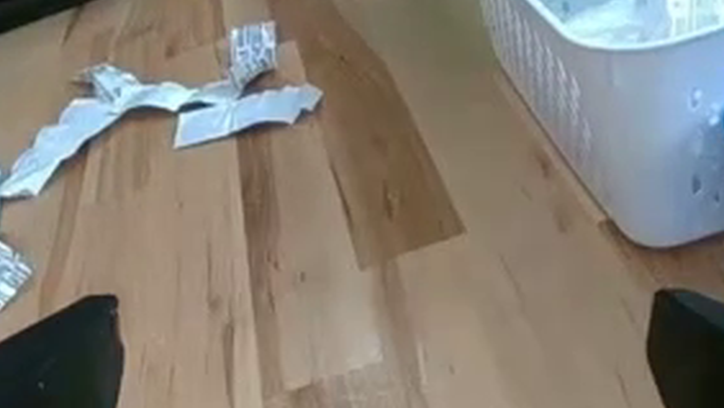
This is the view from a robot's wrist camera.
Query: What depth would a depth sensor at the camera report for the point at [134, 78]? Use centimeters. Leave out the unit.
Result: 51.8
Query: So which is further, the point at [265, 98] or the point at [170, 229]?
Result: point at [265, 98]
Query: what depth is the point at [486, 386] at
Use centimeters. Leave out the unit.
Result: 26.5
